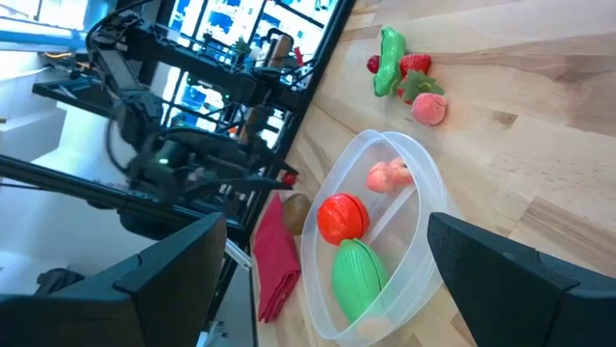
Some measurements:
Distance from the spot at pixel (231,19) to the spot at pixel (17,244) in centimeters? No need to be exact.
The segment joining the spot at pixel (17,244) and the spot at pixel (231,19) has a length of 345 cm.

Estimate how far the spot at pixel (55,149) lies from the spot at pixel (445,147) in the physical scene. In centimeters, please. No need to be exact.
The real-world distance between the spot at pixel (445,147) and the spot at pixel (55,149) is approximately 484 cm.

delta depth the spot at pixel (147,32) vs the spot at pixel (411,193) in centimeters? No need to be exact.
The spot at pixel (147,32) is farther from the camera than the spot at pixel (411,193) by 31 cm.

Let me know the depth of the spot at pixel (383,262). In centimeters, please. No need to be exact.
The spot at pixel (383,262) sits 30 cm from the camera.

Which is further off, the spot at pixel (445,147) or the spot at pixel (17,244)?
Between the spot at pixel (445,147) and the spot at pixel (17,244), the more distant from the lens is the spot at pixel (17,244).

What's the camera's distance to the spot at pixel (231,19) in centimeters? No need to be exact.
The depth of the spot at pixel (231,19) is 378 cm.

